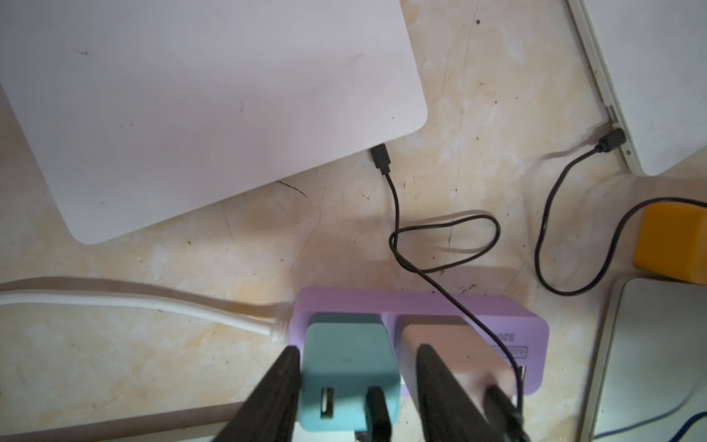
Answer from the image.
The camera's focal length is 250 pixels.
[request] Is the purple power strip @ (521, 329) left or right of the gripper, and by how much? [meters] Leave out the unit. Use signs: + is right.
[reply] 0.10
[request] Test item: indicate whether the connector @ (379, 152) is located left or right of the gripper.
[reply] right
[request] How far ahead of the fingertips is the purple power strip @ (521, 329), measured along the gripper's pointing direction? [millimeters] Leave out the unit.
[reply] 42
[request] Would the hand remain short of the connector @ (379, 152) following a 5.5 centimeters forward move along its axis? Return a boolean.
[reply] true
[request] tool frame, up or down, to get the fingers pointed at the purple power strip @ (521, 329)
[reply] down
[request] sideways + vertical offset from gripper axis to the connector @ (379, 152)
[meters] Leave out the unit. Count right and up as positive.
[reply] (0.01, 0.05)
